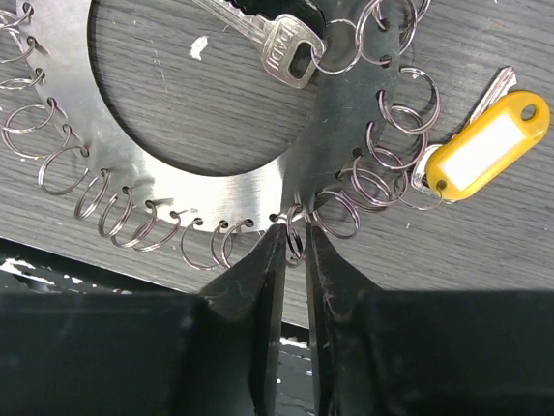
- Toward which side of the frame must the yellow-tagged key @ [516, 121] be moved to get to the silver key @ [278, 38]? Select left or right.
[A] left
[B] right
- [A] left
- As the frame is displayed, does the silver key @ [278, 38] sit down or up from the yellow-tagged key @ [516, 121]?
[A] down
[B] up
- [B] up
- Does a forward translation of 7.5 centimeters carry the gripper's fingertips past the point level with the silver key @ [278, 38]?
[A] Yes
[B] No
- [A] Yes
